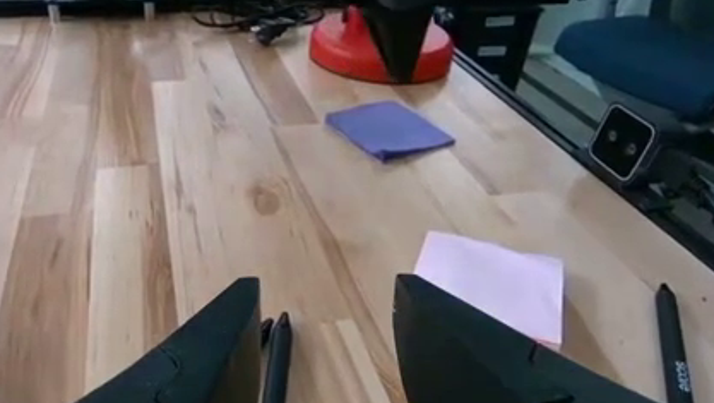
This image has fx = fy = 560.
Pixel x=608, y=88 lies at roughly 182.8cm from the camera.
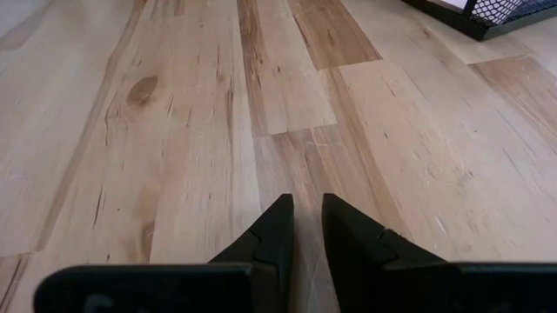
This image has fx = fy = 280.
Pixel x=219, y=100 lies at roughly 16.6cm from the camera.
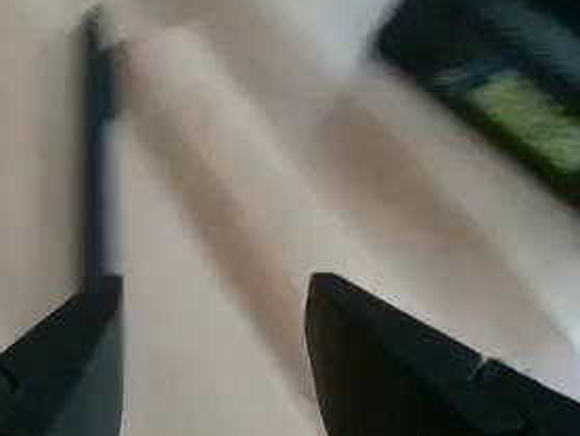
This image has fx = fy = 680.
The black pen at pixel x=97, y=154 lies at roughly 19.4cm from the camera.
